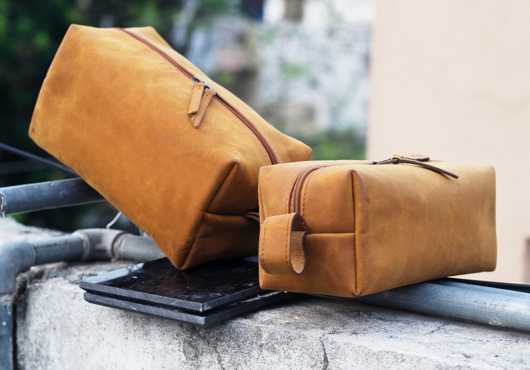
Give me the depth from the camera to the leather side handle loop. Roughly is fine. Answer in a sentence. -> In this image, the depth of the leather side handle loop is roughly 661 mm.
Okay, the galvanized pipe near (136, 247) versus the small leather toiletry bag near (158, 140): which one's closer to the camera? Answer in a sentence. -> The nearer to the camera, of the galvanized pipe near (136, 247) and the small leather toiletry bag near (158, 140), is the small leather toiletry bag.
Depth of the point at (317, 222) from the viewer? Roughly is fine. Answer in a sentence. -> From where the picture was taken, the point at (317, 222) is about 684 mm away.
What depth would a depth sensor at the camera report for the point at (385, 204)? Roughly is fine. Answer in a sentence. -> From where the picture was taken, the point at (385, 204) is about 684 mm away.
